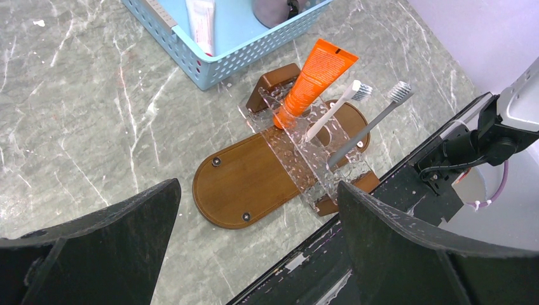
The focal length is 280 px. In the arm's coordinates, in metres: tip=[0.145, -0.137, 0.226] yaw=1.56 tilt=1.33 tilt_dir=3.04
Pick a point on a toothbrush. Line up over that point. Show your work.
Toothbrush: at (401, 92)
Spot straight below the gripper: (201, 236)
Gap right in the image ≈ 0.139 m
Gap up in the image ≈ 0.110 m
Image right, in the arm's axes = (cos(yaw), sin(yaw)) = (cos(1.56), sin(1.56)) = (0.011, 1.000)
Image up, in the arm's axes = (-sin(yaw), cos(yaw)) = (-1.000, 0.011)
Move = gap right * image right + gap up * image up = 0.139 * (0.011, 1.000) + 0.110 * (-1.000, 0.011) = (-0.108, 0.140) m
Goal = tip + move = (0.145, -0.137) + (-0.108, 0.140) = (0.037, 0.003) m
Distance to move = sqrt((-0.108)^2 + 0.140^2) = 0.177 m
Lined up already (within 0.02 m)? 0.177 >= 0.02, so no
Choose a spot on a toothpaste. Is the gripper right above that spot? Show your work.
Toothpaste: at (204, 38)
Spot straight below the gripper: (201, 236)
Gap right in the image ≈ -0.031 m
Gap up in the image ≈ 0.278 m
Image right, in the arm's axes = (cos(yaw), sin(yaw)) = (cos(1.56), sin(1.56)) = (0.011, 1.000)
Image up, in the arm's axes = (-sin(yaw), cos(yaw)) = (-1.000, 0.011)
Move = gap right * image right + gap up * image up = -0.031 * (0.011, 1.000) + 0.278 * (-1.000, 0.011) = (-0.278, -0.028) m
Goal = tip + move = (0.145, -0.137) + (-0.278, -0.028) = (-0.133, -0.165) m
Distance to move = sqrt((-0.278)^2 + (-0.028)^2) = 0.279 m
Lined up (within 0.02 m)? 0.279 >= 0.02, so no
